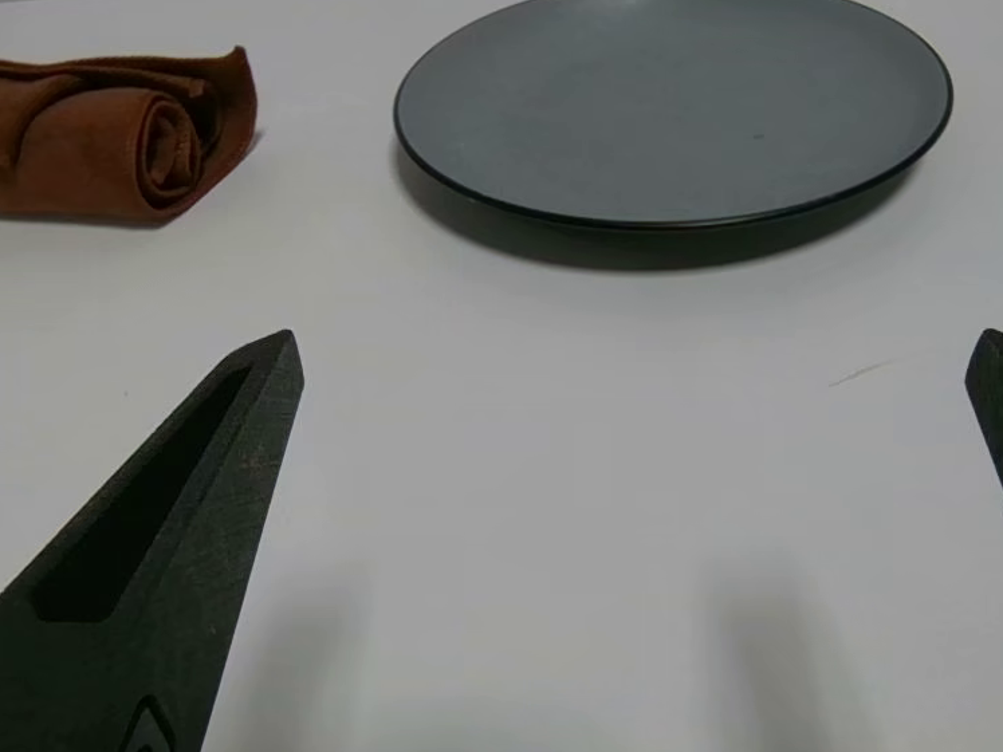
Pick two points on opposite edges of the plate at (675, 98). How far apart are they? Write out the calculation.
Real size ≈ 22.8 cm
Opposite edges: (394, 103), (951, 103)
Size in the image = 951 - 394 = 557 px
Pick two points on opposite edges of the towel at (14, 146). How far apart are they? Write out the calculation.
Real size ≈ 6.3 cm
Opposite edges: (12, 216), (17, 62)
Size in the image = √((17 - 12)² + (216 - 62)²) = 154 px
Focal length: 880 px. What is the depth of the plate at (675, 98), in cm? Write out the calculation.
Distance = focal length × real size / size in the image = 880 × 22.8 / 557 = 36.0 cm
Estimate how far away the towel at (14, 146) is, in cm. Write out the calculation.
Distance = focal length × real size / size in the image = 880 × 6.3 / 154 = 36.0 cm
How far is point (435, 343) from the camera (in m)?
0.30
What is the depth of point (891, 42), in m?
0.39
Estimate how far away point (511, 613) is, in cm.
21.4
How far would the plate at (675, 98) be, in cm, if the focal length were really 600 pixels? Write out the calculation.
Distance = focal length × real size / size in the image = 600 × 22.8 / 557 = 24.6 cm
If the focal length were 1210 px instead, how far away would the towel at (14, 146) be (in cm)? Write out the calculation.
Distance = focal length × real size / size in the image = 1210 × 6.3 / 154 = 49.5 cm
